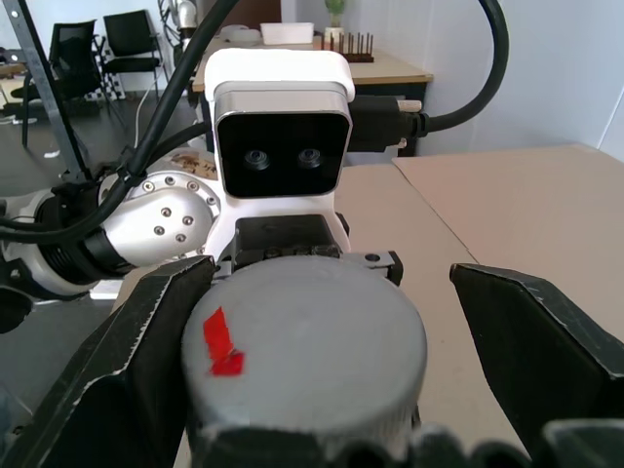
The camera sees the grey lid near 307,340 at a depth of 7.1 centimeters.
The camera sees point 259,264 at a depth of 9.3 centimeters.
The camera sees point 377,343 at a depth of 7.2 centimeters.
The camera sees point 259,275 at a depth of 8.8 centimeters.
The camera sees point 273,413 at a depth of 6.1 centimeters.
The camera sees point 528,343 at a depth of 7.1 centimeters.
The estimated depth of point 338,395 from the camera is 6.3 centimeters.
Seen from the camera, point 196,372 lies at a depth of 6.7 centimeters.
